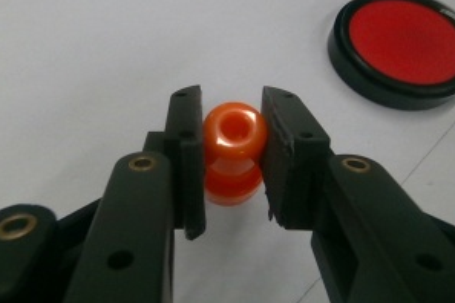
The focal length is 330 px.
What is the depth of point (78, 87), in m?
0.157
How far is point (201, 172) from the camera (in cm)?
8.6
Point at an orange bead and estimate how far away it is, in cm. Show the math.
Location: (233, 123)
Endpoints: (235, 103), (235, 204)
Size in pixels = 204 - 103 = 101 px
True size ≈ 3.4 cm
Depth = focal length × true size / size in pixels = 330 × 3.4 / 101 = 11.1 cm
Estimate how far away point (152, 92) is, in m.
0.157
